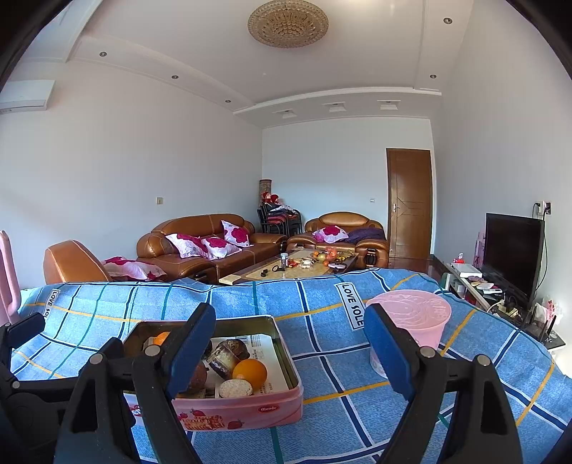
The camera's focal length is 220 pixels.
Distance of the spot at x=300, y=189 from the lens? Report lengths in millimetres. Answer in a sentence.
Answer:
In this image, the depth of the spot at x=300, y=189 is roughly 4278 mm.
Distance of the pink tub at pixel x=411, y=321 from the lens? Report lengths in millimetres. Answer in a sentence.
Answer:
In this image, the depth of the pink tub at pixel x=411, y=321 is roughly 188 mm.
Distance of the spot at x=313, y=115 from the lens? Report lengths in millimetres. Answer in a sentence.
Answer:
In this image, the depth of the spot at x=313, y=115 is roughly 3733 mm.
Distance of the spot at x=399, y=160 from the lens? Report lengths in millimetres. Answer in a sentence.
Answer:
In this image, the depth of the spot at x=399, y=160 is roughly 3549 mm.
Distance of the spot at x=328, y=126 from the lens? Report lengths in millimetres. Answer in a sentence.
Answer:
In this image, the depth of the spot at x=328, y=126 is roughly 3913 mm.
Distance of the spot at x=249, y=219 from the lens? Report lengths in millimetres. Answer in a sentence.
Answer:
In this image, the depth of the spot at x=249, y=219 is roughly 4171 mm.
